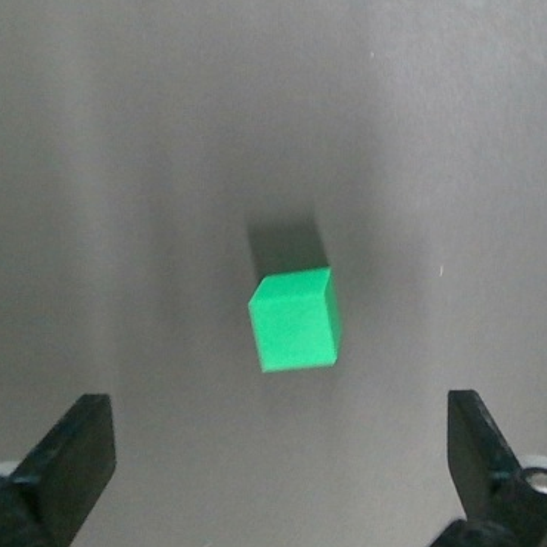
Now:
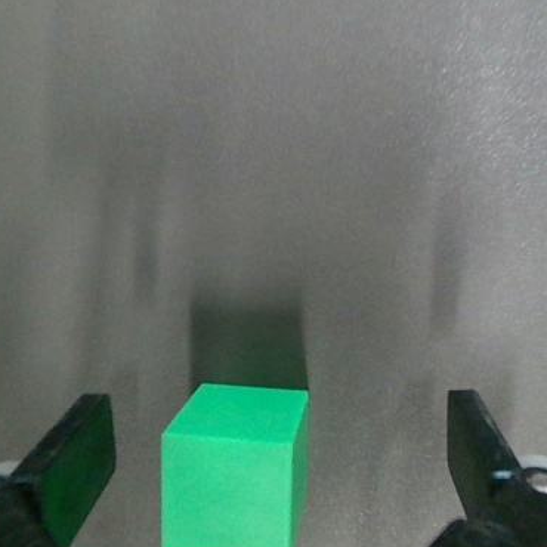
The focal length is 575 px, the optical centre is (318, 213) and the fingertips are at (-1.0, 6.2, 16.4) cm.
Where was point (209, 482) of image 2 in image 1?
[281, 325]
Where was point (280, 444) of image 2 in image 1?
[317, 295]
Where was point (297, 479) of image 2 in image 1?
[332, 313]
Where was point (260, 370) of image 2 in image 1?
[298, 259]
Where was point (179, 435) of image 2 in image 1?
[259, 302]
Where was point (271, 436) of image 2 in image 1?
[311, 290]
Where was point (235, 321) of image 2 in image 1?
[276, 232]
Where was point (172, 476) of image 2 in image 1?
[259, 326]
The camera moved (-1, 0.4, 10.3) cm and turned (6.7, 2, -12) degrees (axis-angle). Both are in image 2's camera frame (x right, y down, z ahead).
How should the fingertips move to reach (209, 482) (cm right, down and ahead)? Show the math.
Match in image 1: (281, 325)
Lens distortion: small
With the camera's turn undone = (281, 325) rotated by (-6.7, -2, 12) degrees = (229, 384)
Shift in y = 384 − 482 = -98 px
Pixels from centre = 384 − 213 = 171 px
Depth = (focal length × move down − pixels from centre × move ahead) ÷ shift = (575 × 0.4 − 171 × 10.3) ÷ (-98) = (230 − 1761.3) ÷ (-98) = -1531.3 ÷ (-98) = 15.6 cm
Right of the camera = (x − centre x) × depth ÷ focal length = (209 − 318) × 15.6 ÷ 575 = -3.0 cm
Down from the camera = (y − centre y) × depth ÷ focal length = (482 − 213) × 15.6 ÷ 575 = 7.3 cm
Offset = (right, down, depth) − fingertips = (-3.0, 7.3, 15.6) − (-1.0, 6.2, 16.4) = (-2.0, 1.1, -0.8) cm
Is that point where the fingertips would close? maybe
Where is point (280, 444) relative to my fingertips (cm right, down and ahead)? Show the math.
Match in image 1: (317, 295)
Lens distortion: small
With the camera's turn undone = (317, 295) rotated by (-6.7, -2, 12) degrees = (272, 361)
Shift in y = 361 − 444 = -83 px
Pixels from centre = 361 − 213 = 148 px
Depth = (focal length × move down − pixels from centre × move ahead) ÷ shift = (575 × 0.4 − 148 × 10.3) ÷ (-83) = (230 − 1524.4) ÷ (-83) = -1294.4 ÷ (-83) = 15.6 cm
Right of the camera = (x − centre x) × depth ÷ focal length = (280 − 318) × 15.6 ÷ 575 = -1.0 cm
Down from the camera = (y − centre y) × depth ÷ focal length = (444 − 213) × 15.6 ÷ 575 = 6.3 cm
Offset = (right, down, depth) − fingertips = (-1.0, 6.3, 15.6) − (-1.0, 6.2, 16.4) = (0.0, 0.1, -0.8) cm
Is that point where the fingertips would close? yes
